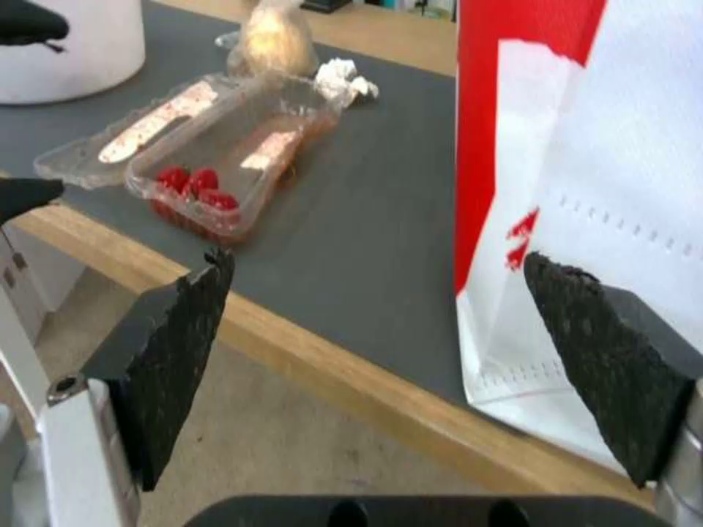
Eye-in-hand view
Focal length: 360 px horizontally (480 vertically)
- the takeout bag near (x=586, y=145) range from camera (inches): 4.9
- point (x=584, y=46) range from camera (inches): 4.6
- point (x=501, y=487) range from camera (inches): 7.2
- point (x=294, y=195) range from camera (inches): 11.9
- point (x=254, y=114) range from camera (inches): 14.0
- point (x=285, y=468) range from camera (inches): 36.5
